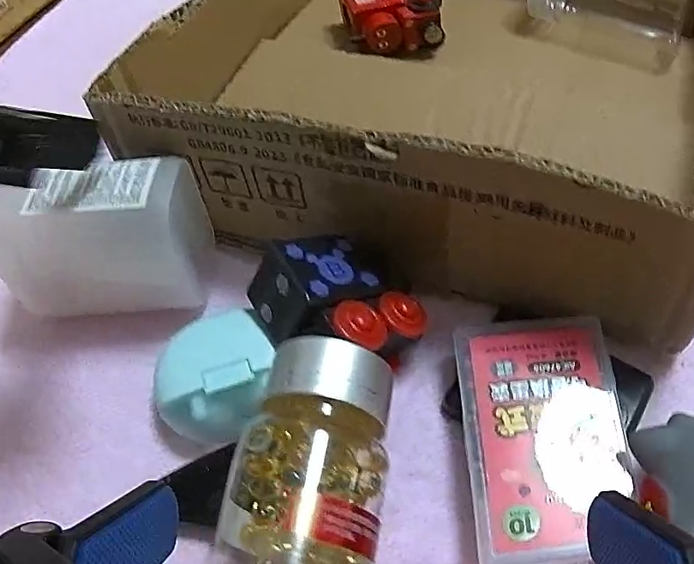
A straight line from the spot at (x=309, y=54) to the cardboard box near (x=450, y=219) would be 16.8 cm long.
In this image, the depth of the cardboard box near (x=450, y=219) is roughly 21.5 cm.
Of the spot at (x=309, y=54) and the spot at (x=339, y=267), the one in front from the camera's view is the spot at (x=339, y=267).
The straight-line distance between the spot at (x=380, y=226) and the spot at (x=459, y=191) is 3.9 cm.
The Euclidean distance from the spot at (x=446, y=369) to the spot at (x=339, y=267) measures 5.7 cm.
